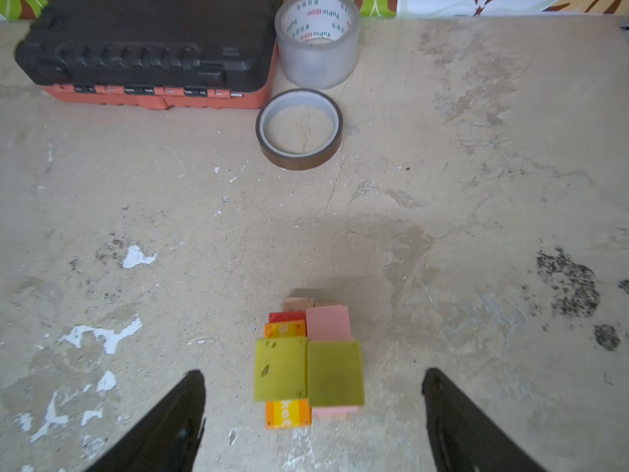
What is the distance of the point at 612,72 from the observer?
12.21 inches

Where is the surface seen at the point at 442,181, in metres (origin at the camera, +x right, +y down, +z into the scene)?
(0.128, -0.050, 0.266)

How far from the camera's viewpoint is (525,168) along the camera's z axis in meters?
0.269

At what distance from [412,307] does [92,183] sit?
340mm

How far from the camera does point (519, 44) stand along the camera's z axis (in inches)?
13.04

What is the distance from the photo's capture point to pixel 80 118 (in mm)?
311

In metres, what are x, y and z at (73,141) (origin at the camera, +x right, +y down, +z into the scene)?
(-0.274, -0.100, 0.299)

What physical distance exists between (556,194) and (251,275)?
0.299 meters

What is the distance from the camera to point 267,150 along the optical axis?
26.8 centimetres

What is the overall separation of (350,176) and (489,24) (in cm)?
28.8

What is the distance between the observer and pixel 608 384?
0.664 feet

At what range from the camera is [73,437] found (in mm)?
200

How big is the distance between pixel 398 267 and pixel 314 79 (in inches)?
8.62

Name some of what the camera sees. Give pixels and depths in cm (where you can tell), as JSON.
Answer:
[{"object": "orange block", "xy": [287, 412], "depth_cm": 16.3}, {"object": "worn beige table", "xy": [508, 163], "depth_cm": 27.1}, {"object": "pink block", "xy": [328, 323], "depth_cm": 18.0}, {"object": "brown tape roll", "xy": [299, 129], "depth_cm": 29.4}, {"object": "tan plank", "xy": [298, 304]}]

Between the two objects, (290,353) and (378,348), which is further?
(378,348)

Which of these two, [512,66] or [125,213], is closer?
[125,213]

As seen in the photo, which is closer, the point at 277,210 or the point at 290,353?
the point at 290,353

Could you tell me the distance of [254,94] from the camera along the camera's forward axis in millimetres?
280
